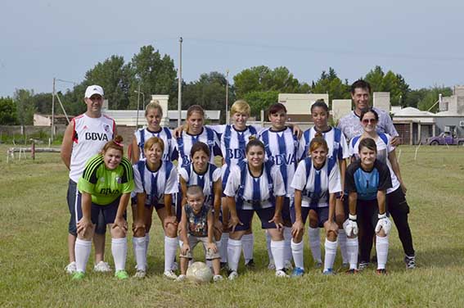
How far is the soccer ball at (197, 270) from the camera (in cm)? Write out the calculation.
Edges: (186, 274), (212, 274)
True span: about 26.3 cm
Span in the image = 212 - 186 = 26 px
Focal length: about 630 px
Distance from the camera = focal length * true span / span in the image = 630 * 26.3 / 26 = 637.3 cm
